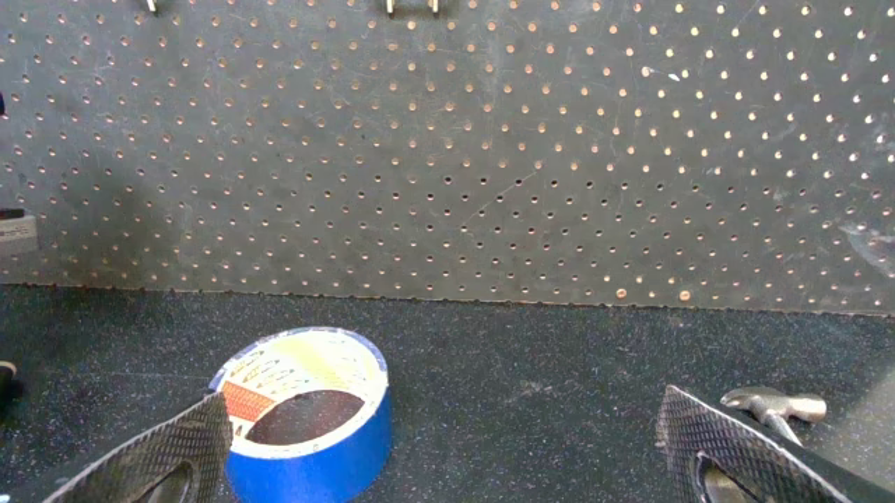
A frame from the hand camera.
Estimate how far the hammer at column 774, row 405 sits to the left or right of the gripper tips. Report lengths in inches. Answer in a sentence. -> The lateral shift required before the jaws line up with the hammer at column 774, row 405 is 7.9 inches to the right.
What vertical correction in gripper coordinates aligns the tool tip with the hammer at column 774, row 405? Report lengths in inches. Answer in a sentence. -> In the gripper's frame, the vertical correction needed to align with the hammer at column 774, row 405 is 5.5 inches down.
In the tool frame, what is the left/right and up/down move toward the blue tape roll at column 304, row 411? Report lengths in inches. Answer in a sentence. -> To line the gripper up with the blue tape roll at column 304, row 411 in its own frame, it should move 3.6 inches to the left and 5.8 inches down.
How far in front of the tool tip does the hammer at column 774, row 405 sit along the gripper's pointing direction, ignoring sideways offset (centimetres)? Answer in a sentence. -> Projected onto the approach axis, the distance from the fingertips to the hammer at column 774, row 405 comes to 13.3 centimetres.
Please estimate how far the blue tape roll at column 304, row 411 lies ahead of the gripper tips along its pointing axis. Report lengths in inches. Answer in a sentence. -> Moving straight along its axis, the tool tip reaches the level of the blue tape roll at column 304, row 411 after 5.1 inches.
